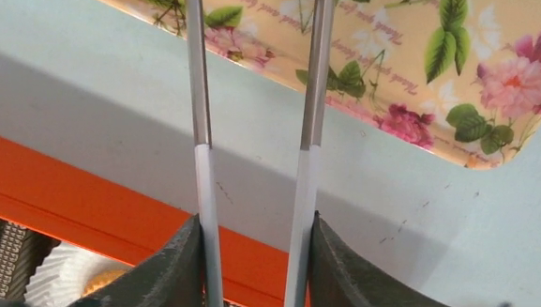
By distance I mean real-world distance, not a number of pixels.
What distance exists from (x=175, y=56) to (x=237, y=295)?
0.115 meters

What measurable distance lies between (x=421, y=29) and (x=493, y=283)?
0.159 meters

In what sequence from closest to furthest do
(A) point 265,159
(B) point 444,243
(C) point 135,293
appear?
(C) point 135,293 → (A) point 265,159 → (B) point 444,243

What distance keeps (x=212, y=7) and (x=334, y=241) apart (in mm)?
126

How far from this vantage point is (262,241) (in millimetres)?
226

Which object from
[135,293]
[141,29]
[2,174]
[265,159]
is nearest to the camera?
[135,293]

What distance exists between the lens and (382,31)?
19.5cm

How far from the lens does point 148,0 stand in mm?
181

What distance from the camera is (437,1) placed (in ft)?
0.631

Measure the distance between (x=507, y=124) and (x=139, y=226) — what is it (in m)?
0.189

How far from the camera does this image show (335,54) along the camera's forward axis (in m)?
0.197

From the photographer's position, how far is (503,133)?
0.682ft

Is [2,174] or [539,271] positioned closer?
[2,174]

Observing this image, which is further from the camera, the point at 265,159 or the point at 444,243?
the point at 444,243

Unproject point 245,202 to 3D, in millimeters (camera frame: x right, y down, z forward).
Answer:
(-14, 27, 219)

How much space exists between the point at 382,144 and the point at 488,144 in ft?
0.177

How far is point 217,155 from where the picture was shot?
21.2 centimetres

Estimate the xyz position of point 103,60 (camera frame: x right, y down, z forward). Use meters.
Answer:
(-0.080, -0.044, 0.195)

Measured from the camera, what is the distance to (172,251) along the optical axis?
0.106 m

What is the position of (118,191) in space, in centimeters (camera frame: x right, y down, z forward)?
(-7.8, 1.9, 20.5)

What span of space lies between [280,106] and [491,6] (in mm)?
109

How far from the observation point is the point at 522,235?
0.771 feet

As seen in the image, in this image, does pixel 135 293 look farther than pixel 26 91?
No
